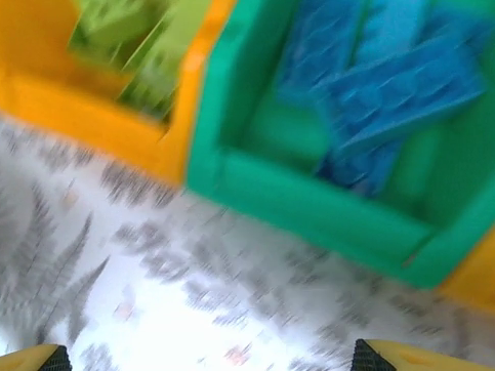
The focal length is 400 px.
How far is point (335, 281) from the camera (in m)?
0.206
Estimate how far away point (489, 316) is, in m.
0.193
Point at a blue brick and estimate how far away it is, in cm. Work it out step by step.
Pixel: (319, 47)
Edge pixels: (288, 38), (350, 57)
Apparent span = √((350 - 288)² + (57 - 38)²) = 65 px
True span ≈ 3.4 cm
Depth = focal length · true span / apparent span = 400 · 3.4 / 65 = 20.9 cm
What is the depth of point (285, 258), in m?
0.212
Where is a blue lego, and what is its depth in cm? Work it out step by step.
Pixel: (394, 24)
Edge pixels: (370, 6), (423, 21)
Apparent span = √((423 - 370)² + (21 - 6)²) = 55 px
True span ≈ 2.7 cm
Depth = focal length · true span / apparent span = 400 · 2.7 / 55 = 19.6 cm
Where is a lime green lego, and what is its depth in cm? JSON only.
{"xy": [116, 11], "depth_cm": 20.7}
